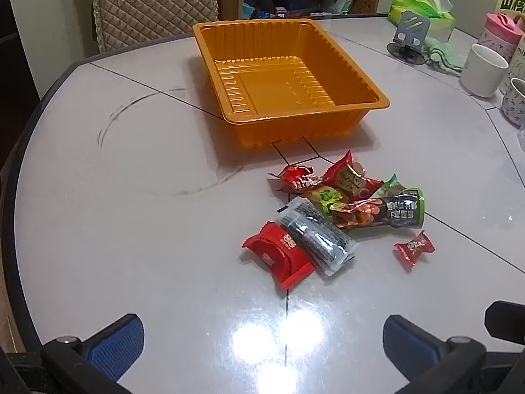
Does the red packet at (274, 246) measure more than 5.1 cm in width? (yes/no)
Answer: no
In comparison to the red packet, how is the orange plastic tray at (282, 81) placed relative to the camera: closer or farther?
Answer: farther
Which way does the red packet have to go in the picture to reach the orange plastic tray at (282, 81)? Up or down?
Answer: up
